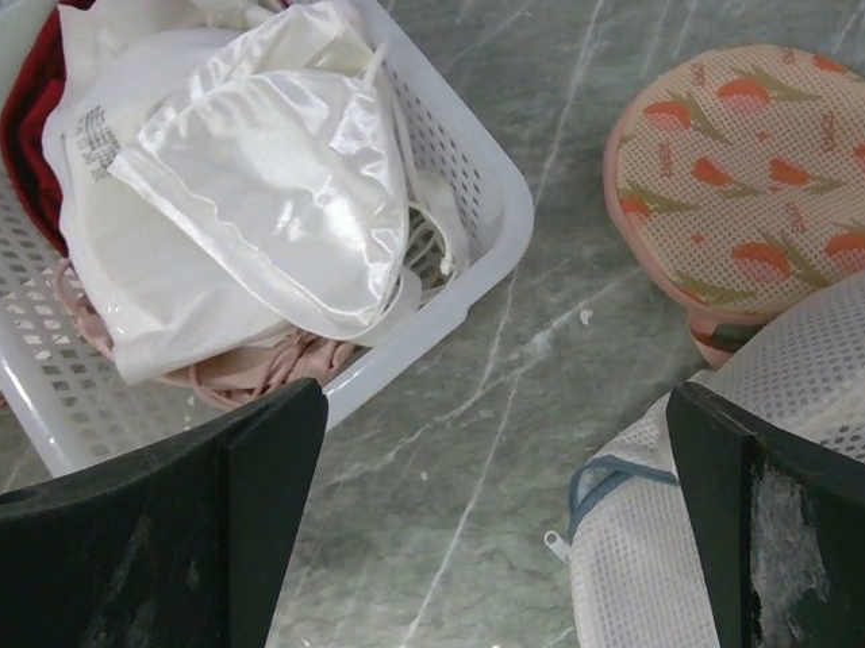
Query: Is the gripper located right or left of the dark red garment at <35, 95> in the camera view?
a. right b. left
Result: a
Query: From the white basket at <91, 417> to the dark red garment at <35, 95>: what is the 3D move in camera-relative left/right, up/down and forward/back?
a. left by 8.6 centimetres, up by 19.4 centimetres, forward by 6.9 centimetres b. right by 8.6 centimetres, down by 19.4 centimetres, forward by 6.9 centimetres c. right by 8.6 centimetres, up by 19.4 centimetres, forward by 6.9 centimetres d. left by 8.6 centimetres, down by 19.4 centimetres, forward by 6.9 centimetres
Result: a
